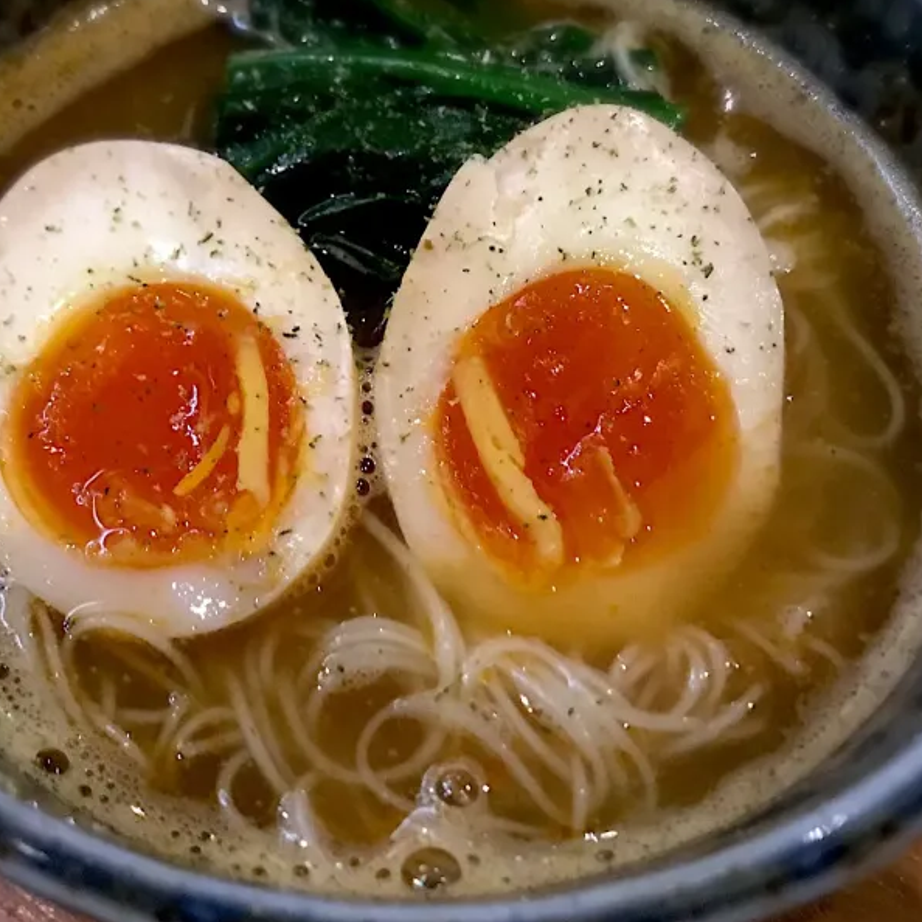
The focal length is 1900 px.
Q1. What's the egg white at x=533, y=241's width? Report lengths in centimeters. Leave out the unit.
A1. 4.1

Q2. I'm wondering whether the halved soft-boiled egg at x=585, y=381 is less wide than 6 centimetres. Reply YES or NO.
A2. YES.

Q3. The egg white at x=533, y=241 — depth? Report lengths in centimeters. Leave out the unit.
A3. 19.9

